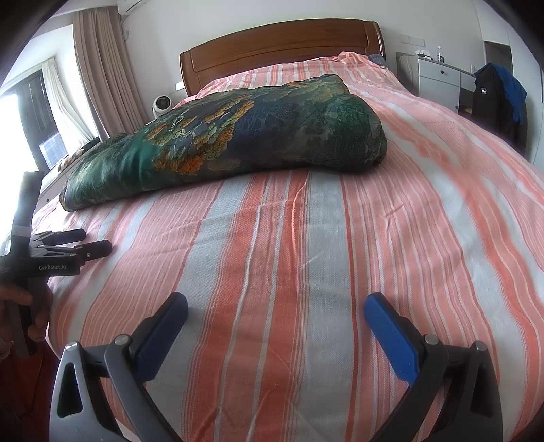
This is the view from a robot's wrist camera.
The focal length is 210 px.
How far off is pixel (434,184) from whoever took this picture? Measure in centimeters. 15.6
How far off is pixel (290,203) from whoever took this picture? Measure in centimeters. 16.7
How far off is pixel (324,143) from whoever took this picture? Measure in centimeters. 15.7
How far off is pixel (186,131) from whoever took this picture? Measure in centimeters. 17.4
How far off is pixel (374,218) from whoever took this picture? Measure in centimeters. 14.1
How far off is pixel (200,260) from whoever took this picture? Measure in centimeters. 14.2
